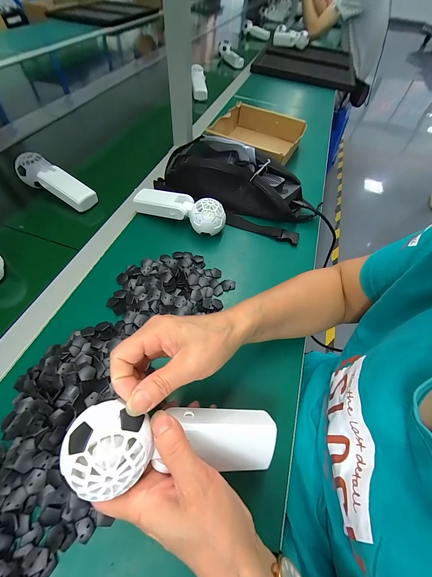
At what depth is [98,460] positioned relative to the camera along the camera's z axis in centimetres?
15.2

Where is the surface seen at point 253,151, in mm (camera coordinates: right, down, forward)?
(70, -254, 436)

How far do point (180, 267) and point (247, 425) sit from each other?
242mm

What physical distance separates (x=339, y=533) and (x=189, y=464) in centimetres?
18.6

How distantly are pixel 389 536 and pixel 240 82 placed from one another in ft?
4.684

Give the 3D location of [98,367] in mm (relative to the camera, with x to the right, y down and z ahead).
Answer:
(-144, 96, 287)

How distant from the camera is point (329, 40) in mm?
1607

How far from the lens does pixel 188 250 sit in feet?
1.363

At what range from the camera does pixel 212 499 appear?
0.513 feet

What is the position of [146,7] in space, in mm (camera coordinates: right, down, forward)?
(-555, -2253, 1879)

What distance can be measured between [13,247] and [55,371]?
11.22 inches

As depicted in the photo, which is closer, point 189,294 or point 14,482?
point 14,482

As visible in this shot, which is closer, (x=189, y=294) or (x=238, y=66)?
(x=189, y=294)

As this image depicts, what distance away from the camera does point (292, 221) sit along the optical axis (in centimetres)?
46.8

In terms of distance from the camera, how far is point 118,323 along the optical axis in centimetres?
32.7

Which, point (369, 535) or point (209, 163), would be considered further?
point (209, 163)

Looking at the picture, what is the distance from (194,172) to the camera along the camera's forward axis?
443 millimetres

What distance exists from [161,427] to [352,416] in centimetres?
17.0

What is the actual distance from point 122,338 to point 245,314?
0.177 m

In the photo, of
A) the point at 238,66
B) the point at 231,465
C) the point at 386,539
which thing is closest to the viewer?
the point at 386,539

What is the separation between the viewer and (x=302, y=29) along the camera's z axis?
1356 mm

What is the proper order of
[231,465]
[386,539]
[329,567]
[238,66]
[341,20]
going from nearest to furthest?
1. [386,539]
2. [231,465]
3. [329,567]
4. [238,66]
5. [341,20]

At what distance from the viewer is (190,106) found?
526 mm
